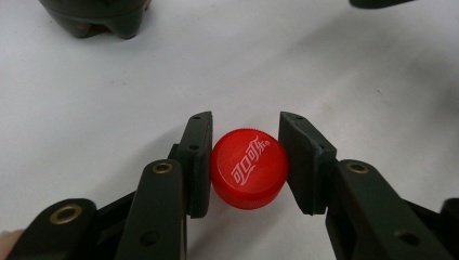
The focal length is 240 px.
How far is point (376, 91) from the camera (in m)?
0.175
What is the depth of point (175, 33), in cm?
15.4
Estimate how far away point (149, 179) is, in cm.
6.8
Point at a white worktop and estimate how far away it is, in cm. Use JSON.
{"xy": [107, 98], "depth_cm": 12.6}
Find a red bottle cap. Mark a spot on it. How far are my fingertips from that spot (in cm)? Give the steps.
Where the fingertips would meet: pixel (249, 145), depth ≈ 11.4 cm
Red bottle cap: pixel (249, 167), depth ≈ 8.8 cm
Ahead = object depth − fingertip depth = 8.8 − 11.4 = -2.6 cm
Right of the fingertips ≈ -0.2 cm
Down from the fingertips ≈ 0.6 cm
Straight-line distance = √(ahead² + right² + down²) = √((-2.6)² + (-0.2)² + 0.6²) = 2.7 cm
